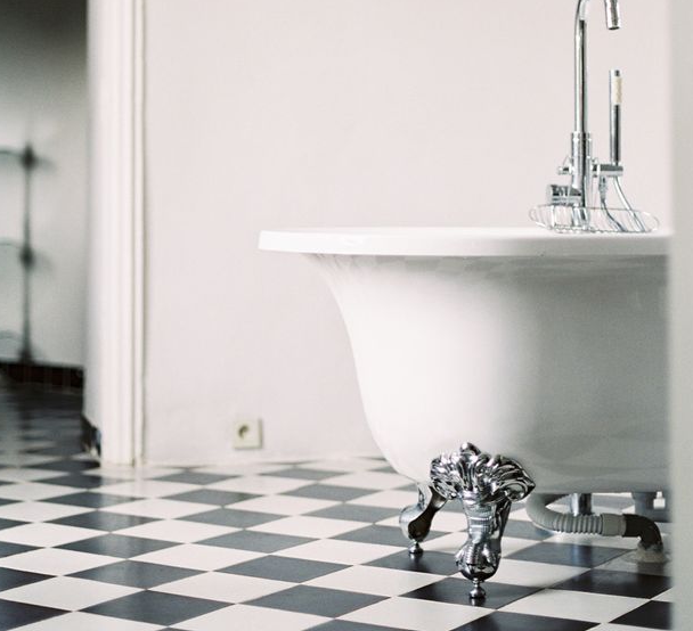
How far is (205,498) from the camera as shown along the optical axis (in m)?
3.72

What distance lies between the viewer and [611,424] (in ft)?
8.99

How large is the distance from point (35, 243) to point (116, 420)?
2731mm

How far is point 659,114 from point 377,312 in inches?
74.7

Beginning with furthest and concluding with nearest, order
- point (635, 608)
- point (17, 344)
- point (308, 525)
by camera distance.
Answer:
point (17, 344) → point (308, 525) → point (635, 608)

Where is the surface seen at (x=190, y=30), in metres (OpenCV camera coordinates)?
(-0.47, -0.85, 4.18)

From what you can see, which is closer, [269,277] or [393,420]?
[393,420]

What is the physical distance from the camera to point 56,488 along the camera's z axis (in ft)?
12.7

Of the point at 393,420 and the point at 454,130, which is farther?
the point at 454,130

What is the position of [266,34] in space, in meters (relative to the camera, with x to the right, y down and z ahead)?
(-0.24, -0.85, 4.24)

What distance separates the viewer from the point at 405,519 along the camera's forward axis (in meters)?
3.05

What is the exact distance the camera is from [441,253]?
2.60m

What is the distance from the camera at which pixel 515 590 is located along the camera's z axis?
9.06ft

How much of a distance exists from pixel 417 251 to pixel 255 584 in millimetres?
741

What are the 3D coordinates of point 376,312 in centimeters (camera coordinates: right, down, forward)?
(6, -1, 282)

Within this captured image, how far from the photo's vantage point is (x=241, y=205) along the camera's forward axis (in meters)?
4.22

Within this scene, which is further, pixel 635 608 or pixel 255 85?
pixel 255 85

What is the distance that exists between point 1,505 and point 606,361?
1695 mm

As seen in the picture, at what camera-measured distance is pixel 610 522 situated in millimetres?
2910

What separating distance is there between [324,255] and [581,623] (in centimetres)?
87

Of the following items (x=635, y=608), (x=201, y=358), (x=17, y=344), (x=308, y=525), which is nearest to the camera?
(x=635, y=608)

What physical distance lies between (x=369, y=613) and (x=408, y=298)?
0.61 metres

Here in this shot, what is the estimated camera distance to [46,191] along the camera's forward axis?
6666 mm
